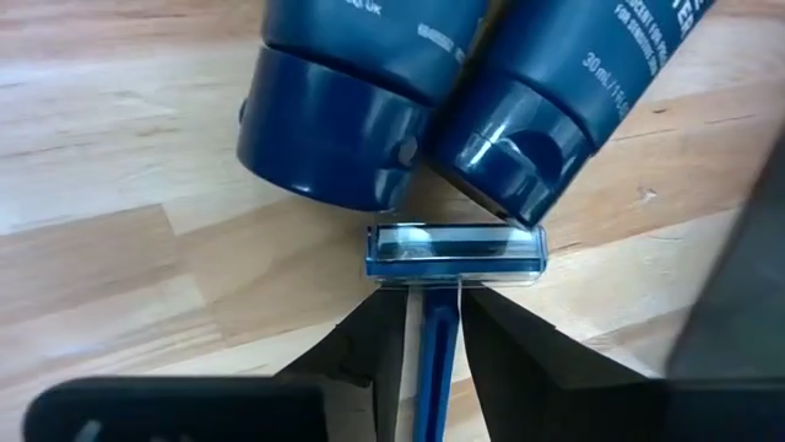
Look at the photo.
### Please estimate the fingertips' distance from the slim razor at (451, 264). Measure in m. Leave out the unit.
0.028

